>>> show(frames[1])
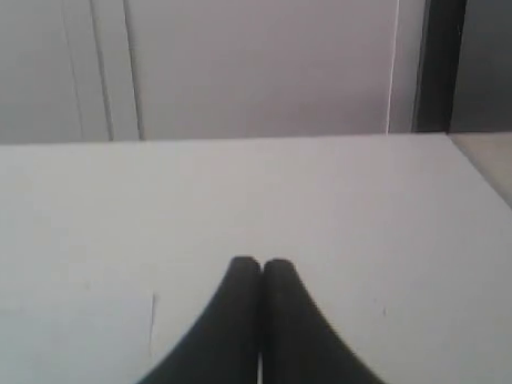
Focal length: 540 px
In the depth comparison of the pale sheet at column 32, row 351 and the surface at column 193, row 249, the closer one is the pale sheet at column 32, row 351.
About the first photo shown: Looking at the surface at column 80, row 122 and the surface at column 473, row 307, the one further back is the surface at column 80, row 122.
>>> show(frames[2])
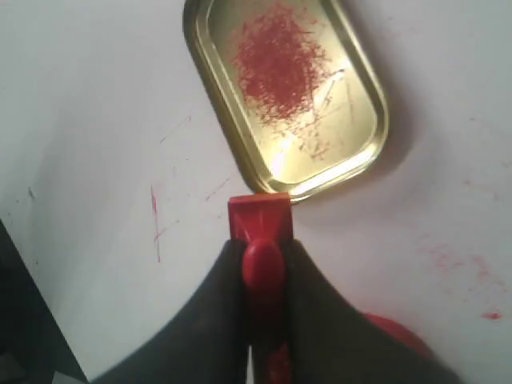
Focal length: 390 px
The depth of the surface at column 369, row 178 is 17.6 cm.
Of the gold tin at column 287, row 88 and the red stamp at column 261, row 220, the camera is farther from the gold tin.
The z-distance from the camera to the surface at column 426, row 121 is 16.1 cm.
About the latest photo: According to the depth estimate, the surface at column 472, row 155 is 15.2 cm from the camera.
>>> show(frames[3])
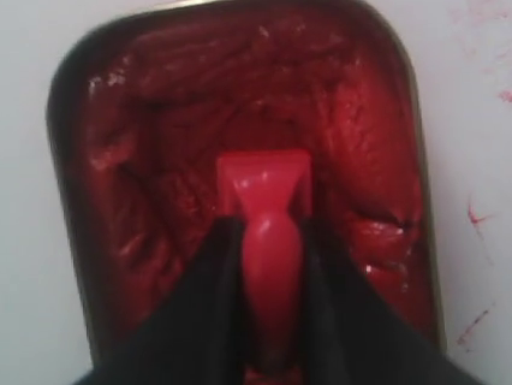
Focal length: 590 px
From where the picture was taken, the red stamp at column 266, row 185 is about 11.5 cm away.
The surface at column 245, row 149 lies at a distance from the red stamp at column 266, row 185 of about 1.9 cm.
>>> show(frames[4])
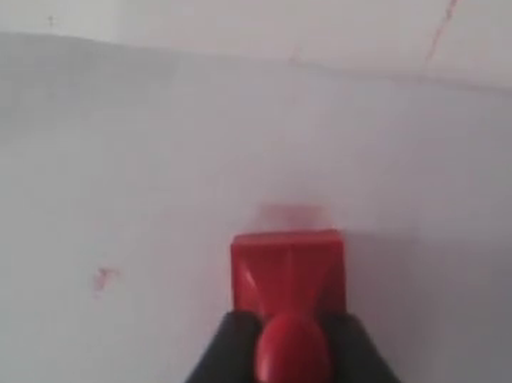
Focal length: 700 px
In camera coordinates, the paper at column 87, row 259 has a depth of 17.4 cm.
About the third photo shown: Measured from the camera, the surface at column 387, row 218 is 13.4 cm away.
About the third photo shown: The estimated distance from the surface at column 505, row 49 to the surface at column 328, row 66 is 5.4 cm.
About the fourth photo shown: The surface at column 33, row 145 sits 17.5 cm from the camera.
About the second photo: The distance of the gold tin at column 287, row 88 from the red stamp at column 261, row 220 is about 10.1 cm.
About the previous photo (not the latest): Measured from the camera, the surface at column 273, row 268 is 10.1 cm away.
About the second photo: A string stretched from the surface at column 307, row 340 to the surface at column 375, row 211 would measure 11.6 cm.
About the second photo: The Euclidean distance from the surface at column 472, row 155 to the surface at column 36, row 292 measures 38.1 cm.
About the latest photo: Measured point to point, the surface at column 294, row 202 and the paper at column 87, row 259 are 5.4 cm apart.
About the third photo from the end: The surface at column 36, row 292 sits 37.3 cm from the camera.
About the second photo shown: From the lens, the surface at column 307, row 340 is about 6.9 cm away.
